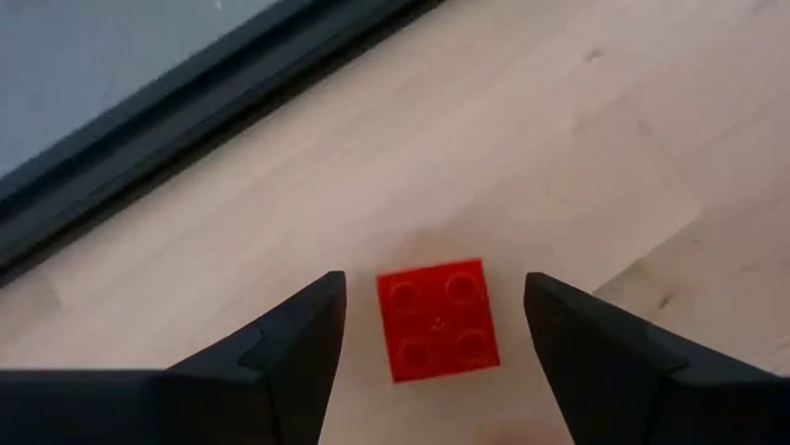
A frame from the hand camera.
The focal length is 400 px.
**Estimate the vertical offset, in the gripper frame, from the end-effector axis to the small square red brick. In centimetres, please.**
Down: 0.6 centimetres

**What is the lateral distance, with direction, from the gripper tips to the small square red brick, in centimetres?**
Right: 0.1 centimetres

